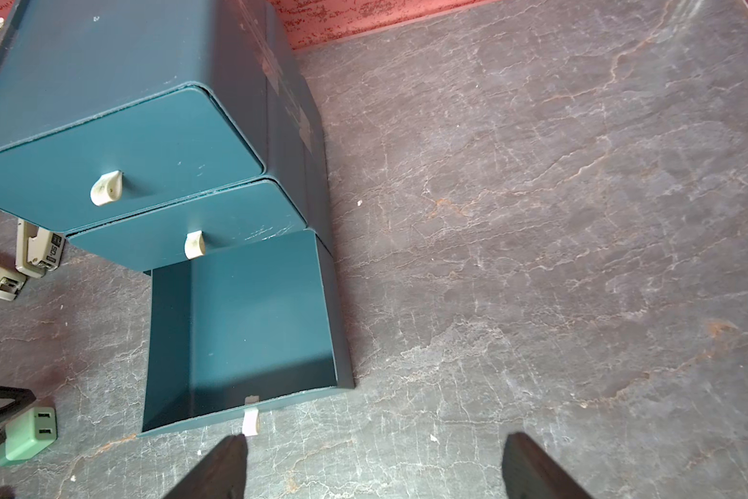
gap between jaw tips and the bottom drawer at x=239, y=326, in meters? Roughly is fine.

0.31 m

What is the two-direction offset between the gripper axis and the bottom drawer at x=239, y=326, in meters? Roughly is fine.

0.15 m to the left, then 0.13 m down

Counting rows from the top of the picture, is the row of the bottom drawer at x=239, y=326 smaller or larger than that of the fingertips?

smaller

